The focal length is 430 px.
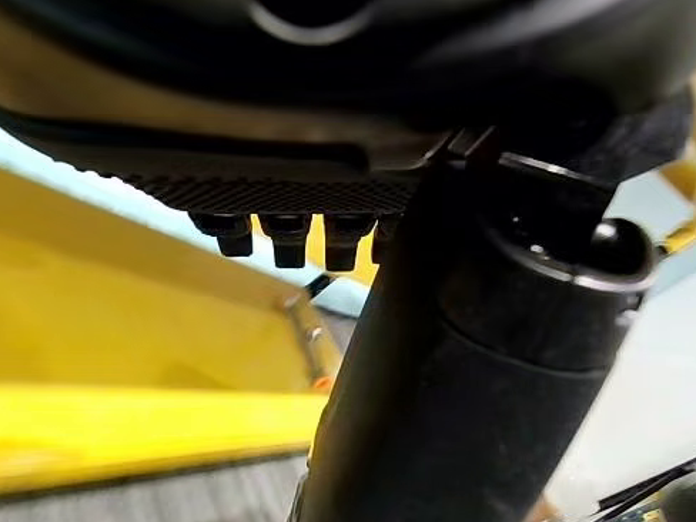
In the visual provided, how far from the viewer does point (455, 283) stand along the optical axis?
73 mm

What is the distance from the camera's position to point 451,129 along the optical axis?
0.064m

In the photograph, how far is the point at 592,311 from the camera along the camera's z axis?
0.068 meters

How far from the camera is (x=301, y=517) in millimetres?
98

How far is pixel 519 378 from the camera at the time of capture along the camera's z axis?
7.6 cm

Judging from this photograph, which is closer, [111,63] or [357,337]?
[111,63]

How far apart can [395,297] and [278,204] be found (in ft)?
0.099

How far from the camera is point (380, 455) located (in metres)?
0.083

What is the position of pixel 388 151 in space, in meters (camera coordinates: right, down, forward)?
(0.006, -0.016, 0.068)

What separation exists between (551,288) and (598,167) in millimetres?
18

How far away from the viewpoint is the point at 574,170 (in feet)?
0.215

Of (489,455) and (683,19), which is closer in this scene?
(683,19)

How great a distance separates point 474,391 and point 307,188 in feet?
0.158

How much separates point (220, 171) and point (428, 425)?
0.060 m

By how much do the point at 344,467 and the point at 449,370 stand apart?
0.032 metres

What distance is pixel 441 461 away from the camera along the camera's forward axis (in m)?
0.082

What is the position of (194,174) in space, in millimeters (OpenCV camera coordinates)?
(-27, -15, 75)

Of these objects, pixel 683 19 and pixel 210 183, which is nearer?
pixel 683 19

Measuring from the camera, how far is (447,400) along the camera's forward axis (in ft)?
0.261

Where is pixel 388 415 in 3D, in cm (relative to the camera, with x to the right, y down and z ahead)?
(0.8, 3.0, 8.3)
